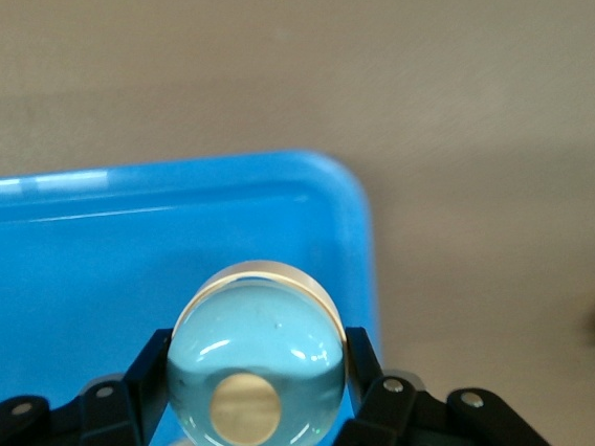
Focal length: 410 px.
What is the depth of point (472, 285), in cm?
23.3
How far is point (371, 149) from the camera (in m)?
0.22
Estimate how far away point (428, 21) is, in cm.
21.7
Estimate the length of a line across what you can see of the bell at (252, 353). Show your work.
Actual size: about 5.7 cm
Edges: (168, 353), (347, 353)
Size in pixels = 347 - 168 = 179 px
